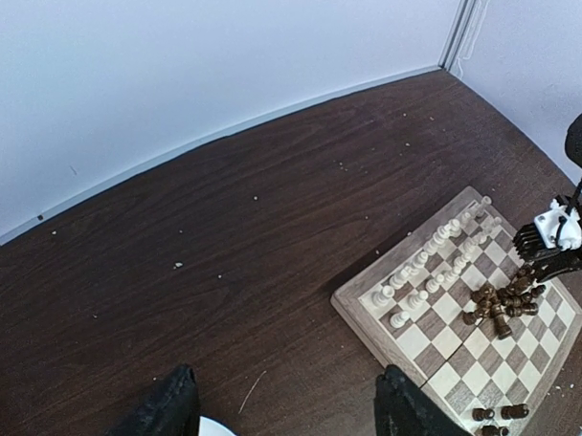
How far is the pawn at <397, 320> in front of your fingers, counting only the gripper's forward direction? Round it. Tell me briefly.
Approximately 0.18 m.

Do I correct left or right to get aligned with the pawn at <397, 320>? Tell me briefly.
For the pawn at <397, 320>, it's right.

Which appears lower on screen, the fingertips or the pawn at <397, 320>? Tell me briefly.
In the 2D image, the fingertips appear lower than the pawn at <397, 320>.

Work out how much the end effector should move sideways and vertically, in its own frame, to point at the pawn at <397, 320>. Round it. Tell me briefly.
Go 0.12 m right and 0.14 m down.

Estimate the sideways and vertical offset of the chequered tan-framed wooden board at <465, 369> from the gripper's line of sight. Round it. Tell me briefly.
Approximately 0.20 m right and 0.19 m down.

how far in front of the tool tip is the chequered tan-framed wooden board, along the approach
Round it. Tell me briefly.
0.14 m more.

